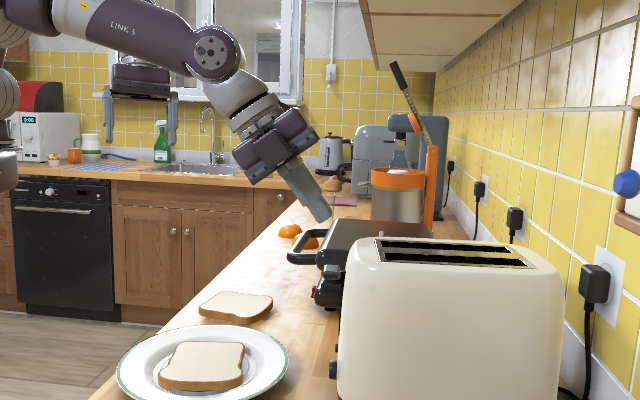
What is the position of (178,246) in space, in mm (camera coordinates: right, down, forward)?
(-773, 254, 2720)

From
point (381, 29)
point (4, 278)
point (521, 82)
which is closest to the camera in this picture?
point (521, 82)

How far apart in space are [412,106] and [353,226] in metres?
0.494

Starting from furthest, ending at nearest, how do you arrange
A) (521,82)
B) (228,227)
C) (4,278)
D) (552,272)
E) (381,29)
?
(4,278)
(228,227)
(381,29)
(521,82)
(552,272)

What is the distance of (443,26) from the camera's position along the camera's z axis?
1.296 metres

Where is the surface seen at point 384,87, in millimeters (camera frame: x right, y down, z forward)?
(388, -676, 2994)

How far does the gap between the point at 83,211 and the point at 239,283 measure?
77.94 inches

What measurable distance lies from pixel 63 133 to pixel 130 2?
2820 mm

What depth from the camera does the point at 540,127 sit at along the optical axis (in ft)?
2.901

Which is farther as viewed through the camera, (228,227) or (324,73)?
(324,73)

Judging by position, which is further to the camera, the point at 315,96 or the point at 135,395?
the point at 315,96

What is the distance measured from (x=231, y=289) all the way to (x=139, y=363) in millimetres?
340

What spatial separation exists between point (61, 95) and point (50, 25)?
2.846 meters

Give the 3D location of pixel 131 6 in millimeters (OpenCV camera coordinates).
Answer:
(-211, -216, 557)

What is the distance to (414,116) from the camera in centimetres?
138.6

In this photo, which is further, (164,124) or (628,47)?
(164,124)

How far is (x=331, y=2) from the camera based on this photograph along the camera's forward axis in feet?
9.639

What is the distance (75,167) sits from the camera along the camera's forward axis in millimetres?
2767

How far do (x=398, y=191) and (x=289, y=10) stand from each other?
6.245ft

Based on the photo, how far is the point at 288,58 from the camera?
2.945m

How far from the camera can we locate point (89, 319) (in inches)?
116.23

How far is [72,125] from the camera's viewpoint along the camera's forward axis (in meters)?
3.112

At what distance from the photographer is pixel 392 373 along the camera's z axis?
0.574 metres
